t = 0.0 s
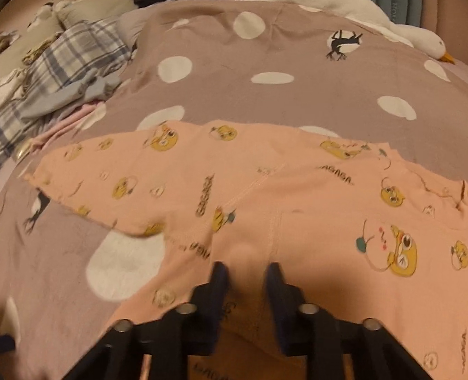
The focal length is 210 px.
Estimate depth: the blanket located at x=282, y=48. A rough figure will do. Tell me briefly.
Its depth is about 348 millimetres.
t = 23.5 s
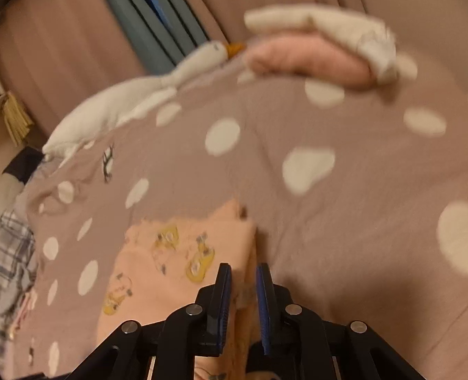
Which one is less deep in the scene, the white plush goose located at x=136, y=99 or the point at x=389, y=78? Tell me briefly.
Looks like the point at x=389, y=78.
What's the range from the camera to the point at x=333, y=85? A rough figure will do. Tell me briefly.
Somewhere near 315 millimetres.
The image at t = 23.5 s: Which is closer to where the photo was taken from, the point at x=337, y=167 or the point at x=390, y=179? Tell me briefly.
The point at x=390, y=179 is closer to the camera.
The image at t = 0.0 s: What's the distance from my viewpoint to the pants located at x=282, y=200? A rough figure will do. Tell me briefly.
I'd estimate 126 millimetres.
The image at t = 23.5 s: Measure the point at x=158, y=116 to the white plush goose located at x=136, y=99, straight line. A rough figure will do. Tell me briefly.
roughly 261 millimetres
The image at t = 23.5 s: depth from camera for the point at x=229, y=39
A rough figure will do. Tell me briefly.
Roughly 945 millimetres.
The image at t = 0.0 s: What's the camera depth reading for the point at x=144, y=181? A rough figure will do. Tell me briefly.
Roughly 171 millimetres.
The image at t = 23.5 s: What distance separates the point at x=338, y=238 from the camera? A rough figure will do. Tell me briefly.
159 millimetres.
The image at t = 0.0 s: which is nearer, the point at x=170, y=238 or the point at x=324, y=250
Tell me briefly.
The point at x=324, y=250 is closest.
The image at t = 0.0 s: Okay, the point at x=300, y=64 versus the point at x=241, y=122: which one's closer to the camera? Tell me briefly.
The point at x=241, y=122.
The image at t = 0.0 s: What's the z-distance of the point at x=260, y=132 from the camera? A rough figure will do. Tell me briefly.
Around 190 millimetres.
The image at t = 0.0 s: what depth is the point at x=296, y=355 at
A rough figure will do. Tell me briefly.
Its depth is about 57 millimetres.
